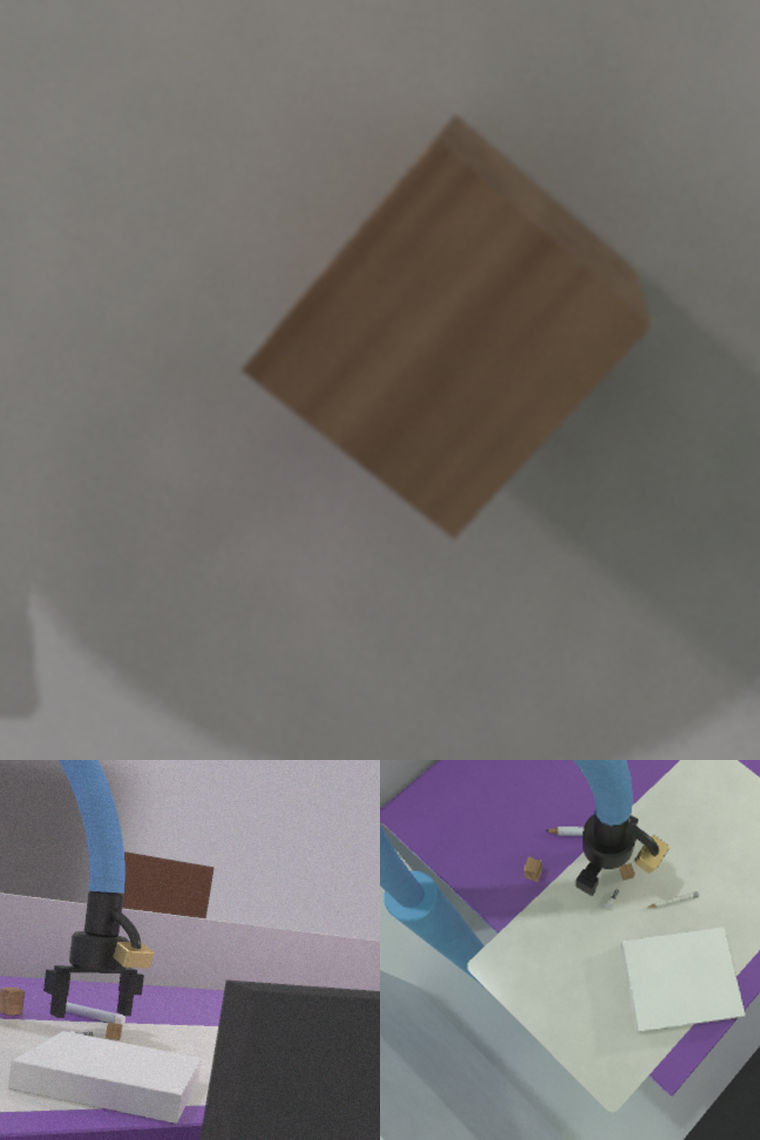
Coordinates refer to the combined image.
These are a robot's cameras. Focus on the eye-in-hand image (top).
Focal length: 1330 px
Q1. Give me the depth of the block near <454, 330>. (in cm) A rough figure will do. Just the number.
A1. 9

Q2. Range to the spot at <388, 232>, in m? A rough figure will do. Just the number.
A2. 0.09

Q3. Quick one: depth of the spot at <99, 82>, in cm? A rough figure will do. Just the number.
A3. 11

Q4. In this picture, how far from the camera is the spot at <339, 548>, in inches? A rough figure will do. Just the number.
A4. 5

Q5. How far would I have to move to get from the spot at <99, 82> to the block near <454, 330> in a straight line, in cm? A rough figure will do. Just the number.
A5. 4

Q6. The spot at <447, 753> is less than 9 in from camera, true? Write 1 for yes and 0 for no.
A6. 1

